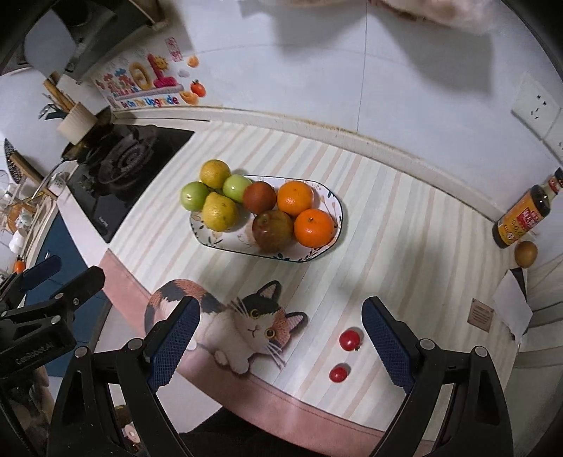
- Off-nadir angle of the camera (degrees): 28
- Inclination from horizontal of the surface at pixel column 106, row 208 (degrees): 0
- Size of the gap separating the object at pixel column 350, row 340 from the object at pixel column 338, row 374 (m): 0.024
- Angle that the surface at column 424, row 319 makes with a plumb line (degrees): 90
